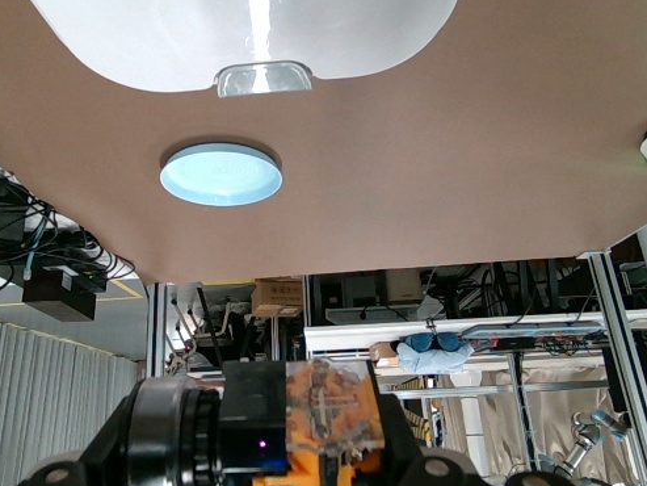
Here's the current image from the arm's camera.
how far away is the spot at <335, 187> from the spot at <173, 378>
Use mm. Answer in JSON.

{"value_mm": 744}

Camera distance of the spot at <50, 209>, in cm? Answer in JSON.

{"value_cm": 87.6}

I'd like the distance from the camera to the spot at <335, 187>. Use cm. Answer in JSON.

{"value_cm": 86.9}

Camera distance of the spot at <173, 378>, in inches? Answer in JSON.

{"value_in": 5.5}

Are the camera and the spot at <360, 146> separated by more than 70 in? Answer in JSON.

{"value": false}

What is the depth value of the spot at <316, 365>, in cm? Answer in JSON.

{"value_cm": 14.9}

